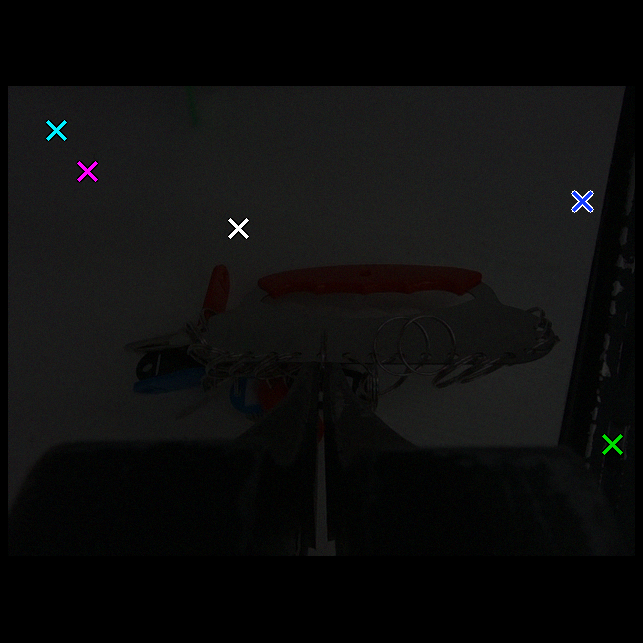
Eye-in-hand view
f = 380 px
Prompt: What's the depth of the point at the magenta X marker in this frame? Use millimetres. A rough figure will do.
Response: Roughly 230 mm

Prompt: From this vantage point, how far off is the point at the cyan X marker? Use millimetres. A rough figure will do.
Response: Roughly 235 mm

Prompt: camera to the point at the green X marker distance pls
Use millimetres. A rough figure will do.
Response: Roughly 201 mm

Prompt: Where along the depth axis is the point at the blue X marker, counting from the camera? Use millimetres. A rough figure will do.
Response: Roughly 232 mm

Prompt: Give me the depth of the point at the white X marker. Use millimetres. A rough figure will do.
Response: Roughly 224 mm

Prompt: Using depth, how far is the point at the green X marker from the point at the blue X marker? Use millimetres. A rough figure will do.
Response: Roughly 143 mm

